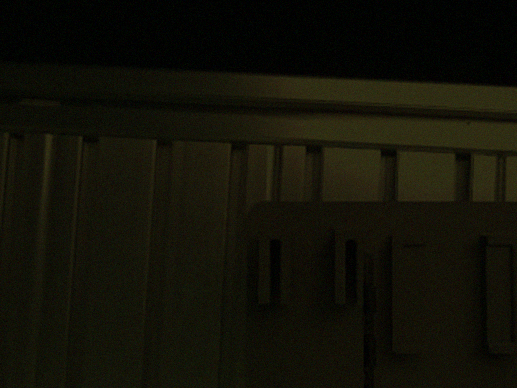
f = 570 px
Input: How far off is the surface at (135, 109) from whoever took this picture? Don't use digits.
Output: thirty-one centimetres
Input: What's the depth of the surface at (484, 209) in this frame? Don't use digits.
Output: twenty-eight centimetres
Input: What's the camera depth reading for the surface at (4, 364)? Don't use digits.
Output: thirty-one centimetres
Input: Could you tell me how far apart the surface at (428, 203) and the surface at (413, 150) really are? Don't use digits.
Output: three centimetres
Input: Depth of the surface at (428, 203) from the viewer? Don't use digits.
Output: twenty-eight centimetres
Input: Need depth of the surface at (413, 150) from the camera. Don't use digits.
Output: twenty-nine centimetres
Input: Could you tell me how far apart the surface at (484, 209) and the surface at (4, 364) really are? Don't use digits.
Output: twenty-six centimetres
